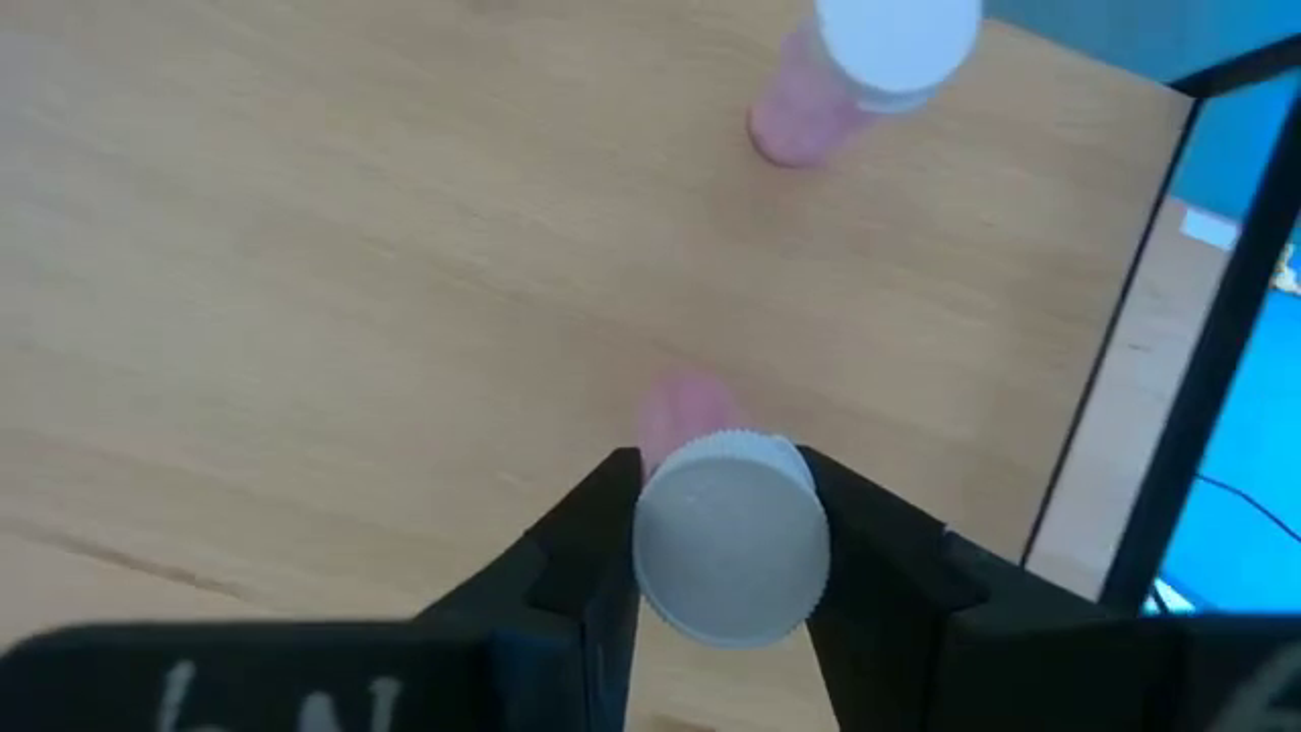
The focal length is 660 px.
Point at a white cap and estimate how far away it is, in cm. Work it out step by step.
Pixel: (730, 545)
Endpoints: (731, 432), (731, 647)
Apparent span = 647 - 432 = 215 px
True span ≈ 2.8 cm
Depth = focal length * true span / apparent span = 660 * 2.8 / 215 = 8.6 cm
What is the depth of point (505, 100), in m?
0.16
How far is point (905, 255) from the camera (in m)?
0.17
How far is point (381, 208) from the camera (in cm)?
15.8
